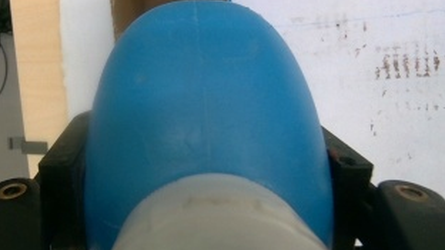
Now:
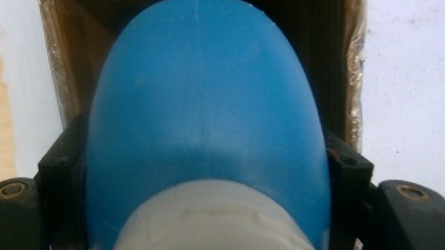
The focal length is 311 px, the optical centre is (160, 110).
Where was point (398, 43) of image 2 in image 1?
[308, 66]
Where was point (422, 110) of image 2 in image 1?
[325, 108]
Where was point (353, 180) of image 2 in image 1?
on the gripper
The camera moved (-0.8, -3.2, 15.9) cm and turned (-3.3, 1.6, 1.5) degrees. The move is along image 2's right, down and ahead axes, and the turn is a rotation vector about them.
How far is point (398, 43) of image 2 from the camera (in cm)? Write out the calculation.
In image 1: (308, 66)
Lens distortion: small
Corrected for the turn = (308, 66) rotated by (3.3, -1.6, -1.5) degrees = (297, 44)
Disparity in x = 297 - 398 = -101 px
Pixels from centre = 297 - 160 = 137 px
Depth = (focal length · move right - pixels from centre · move ahead) / disparity = (311 · (-0.8) - 137 · 15.9) / (-101) = (-248.8 - 2178.3) / (-101) = -2427.1 / (-101) = 24.0 cm
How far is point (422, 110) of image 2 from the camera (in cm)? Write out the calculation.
In image 1: (325, 108)
Lens distortion: small
Corrected for the turn = (325, 108) rotated by (3.3, -1.6, -1.5) degrees = (314, 86)
Disparity in x = 314 - 422 = -108 px
Pixels from centre = 314 - 160 = 154 px
Depth = (focal length · move right - pixels from centre · move ahead) / disparity = (311 · (-0.8) - 154 · 15.9) / (-108) = (-248.8 - 2448.6) / (-108) = -2697.4 / (-108) = 25.0 cm
